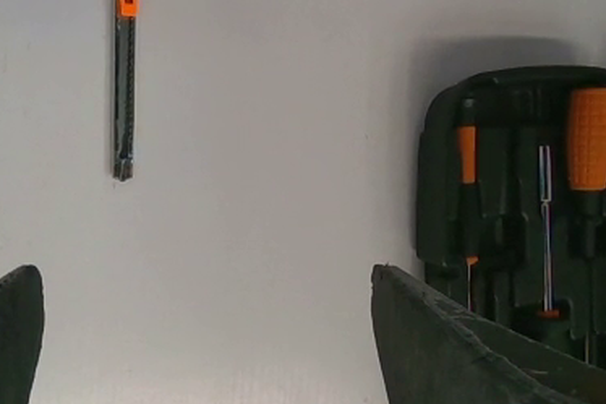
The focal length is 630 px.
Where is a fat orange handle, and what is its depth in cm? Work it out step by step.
Location: (593, 107)
Opposite edges: (591, 88), (591, 190)
Apparent size = 190 - 88 = 102 px
Actual size ≈ 6.2 cm
Depth = focal length × actual size / apparent size = 630 × 6.2 / 102 = 38.3 cm
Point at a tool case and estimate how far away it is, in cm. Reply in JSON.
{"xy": [507, 137], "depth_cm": 36.9}
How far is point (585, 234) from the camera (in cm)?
39.3
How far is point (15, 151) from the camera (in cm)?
29.6
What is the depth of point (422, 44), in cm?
37.2
